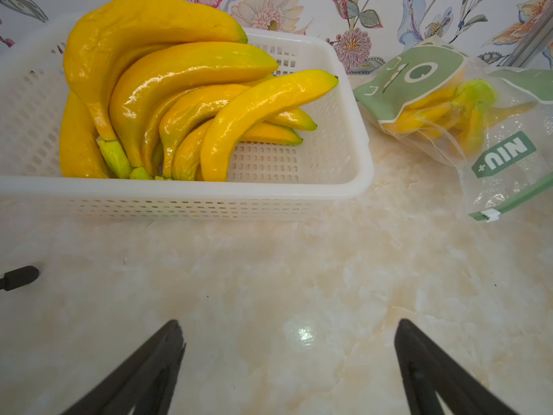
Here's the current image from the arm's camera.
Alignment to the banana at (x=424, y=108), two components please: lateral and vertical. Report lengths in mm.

Move the gripper 176 mm right and 53 mm up.

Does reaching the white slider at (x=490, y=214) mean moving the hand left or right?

right

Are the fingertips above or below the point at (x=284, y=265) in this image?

In the image, the fingertips are below the point at (x=284, y=265).

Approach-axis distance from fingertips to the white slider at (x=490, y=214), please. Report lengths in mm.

163 mm along the approach axis.

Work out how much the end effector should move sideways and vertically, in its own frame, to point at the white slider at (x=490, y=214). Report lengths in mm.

The in-plane displacement from the gripper axis to the white slider at (x=490, y=214) amounts to 224 mm right and 41 mm down.

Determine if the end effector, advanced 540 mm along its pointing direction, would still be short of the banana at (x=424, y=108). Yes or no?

no

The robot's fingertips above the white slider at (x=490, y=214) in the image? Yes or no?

No.

